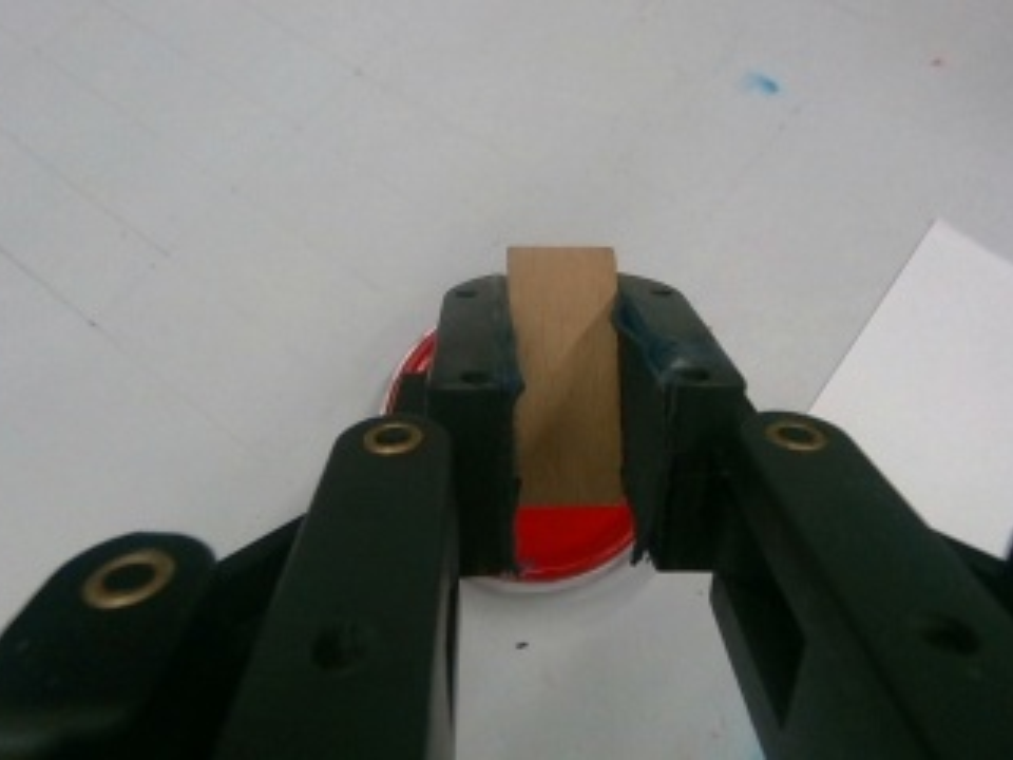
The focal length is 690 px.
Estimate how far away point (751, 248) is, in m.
0.208
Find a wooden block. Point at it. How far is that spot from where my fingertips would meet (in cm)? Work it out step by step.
Where the fingertips would meet: at (553, 350), depth ≈ 10.8 cm
Wooden block: at (561, 277), depth ≈ 9.7 cm
Ahead = object depth - fingertip depth = 9.7 - 10.8 = -1.1 cm
Right of the fingertips ≈ 0.1 cm
Down from the fingertips ≈ -1.0 cm
Straight-line distance = √(ahead² + right² + down²) = √((-1.1)² + 0.1² + (-1.0)²) = 1.5 cm
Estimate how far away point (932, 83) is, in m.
0.227
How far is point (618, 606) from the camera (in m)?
0.173
